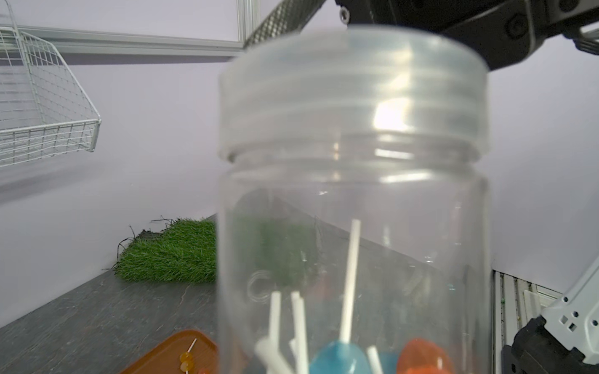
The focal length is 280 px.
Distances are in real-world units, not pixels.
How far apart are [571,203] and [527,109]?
0.212 metres

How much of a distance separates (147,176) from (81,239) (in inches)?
6.30

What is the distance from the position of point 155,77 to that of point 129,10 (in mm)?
110

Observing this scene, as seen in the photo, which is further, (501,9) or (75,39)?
(75,39)

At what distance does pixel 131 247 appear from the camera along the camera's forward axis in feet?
1.960

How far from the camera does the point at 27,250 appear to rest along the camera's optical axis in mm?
543

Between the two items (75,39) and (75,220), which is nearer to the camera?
(75,39)

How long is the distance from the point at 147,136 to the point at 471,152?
701 mm

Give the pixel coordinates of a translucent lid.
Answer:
[351, 92]

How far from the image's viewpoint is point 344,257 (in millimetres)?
50

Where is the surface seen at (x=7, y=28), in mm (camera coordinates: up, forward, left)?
(190, 445, 370)

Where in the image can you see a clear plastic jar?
[351, 224]

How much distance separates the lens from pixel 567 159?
1.615ft

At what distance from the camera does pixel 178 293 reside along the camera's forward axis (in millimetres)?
564

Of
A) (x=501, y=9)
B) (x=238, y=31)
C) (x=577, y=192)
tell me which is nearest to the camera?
(x=501, y=9)

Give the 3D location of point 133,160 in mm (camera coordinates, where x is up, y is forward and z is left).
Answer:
(48, 652, 333)

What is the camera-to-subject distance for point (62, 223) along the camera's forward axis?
1.882ft

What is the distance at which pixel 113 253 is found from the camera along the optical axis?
0.651 metres

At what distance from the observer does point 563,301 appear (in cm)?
27.5
